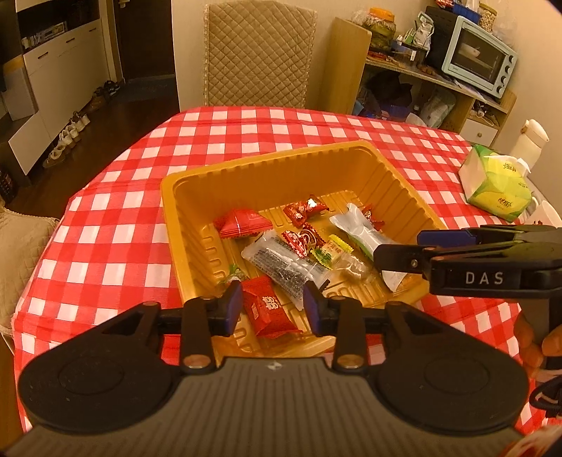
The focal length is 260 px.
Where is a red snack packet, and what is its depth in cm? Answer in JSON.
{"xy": [268, 318], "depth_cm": 20.5}
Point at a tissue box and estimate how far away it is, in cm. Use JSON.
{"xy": [494, 186], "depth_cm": 32.4}
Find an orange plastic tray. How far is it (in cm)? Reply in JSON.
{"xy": [342, 173], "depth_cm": 34.0}
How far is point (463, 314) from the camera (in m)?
0.245
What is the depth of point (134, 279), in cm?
24.8
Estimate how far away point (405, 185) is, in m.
0.285
